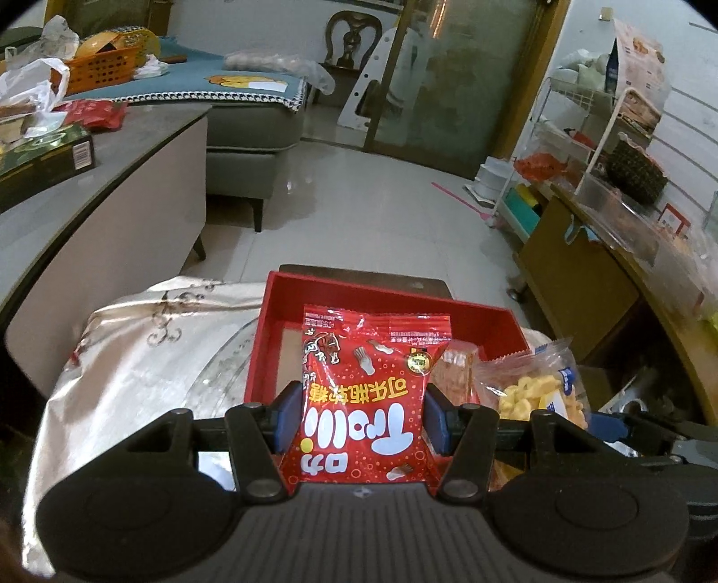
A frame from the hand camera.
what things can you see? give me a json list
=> ["red candy packet", "red box", "clear bag of yellow snacks", "shiny tablecloth", "black gripper", "grey counter", "orange basket", "white wire rack", "dark woven basket", "wooden chair", "glass door"]
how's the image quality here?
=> a bit soft and grainy
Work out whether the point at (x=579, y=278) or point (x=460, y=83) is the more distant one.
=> point (x=460, y=83)
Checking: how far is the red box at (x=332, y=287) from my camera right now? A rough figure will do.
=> approximately 34 centimeters
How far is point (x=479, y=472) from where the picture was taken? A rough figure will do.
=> approximately 7 centimeters
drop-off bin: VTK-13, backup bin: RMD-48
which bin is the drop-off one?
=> the drop-off bin is VTK-13.
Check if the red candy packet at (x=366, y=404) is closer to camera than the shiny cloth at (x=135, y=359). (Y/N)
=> Y
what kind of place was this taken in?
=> a cluttered room in a home
